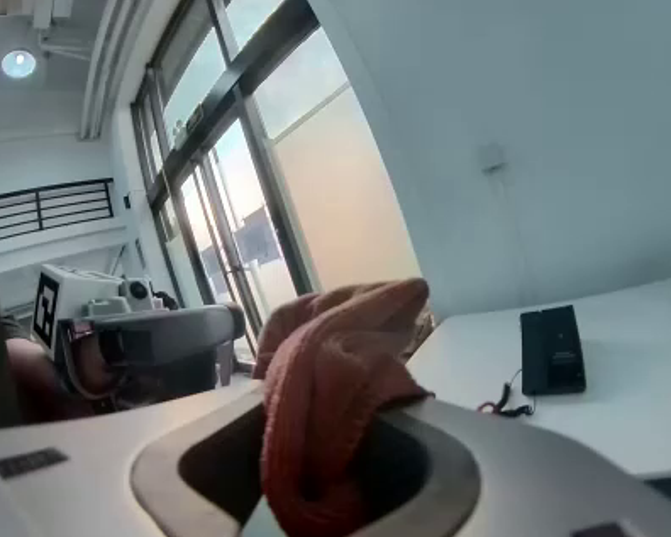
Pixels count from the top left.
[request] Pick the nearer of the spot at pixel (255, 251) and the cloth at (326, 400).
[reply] The cloth at (326, 400), by the look of it.
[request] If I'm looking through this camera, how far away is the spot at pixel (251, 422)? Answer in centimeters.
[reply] Estimated at 8.1 cm.
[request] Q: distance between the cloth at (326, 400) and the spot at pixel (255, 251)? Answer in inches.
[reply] Roughly 80.5 in.
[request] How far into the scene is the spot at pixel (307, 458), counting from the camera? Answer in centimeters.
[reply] That's 8.1 cm.
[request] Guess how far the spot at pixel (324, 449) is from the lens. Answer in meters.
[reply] I'd say 0.082 m.
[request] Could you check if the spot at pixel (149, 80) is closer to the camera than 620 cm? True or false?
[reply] true
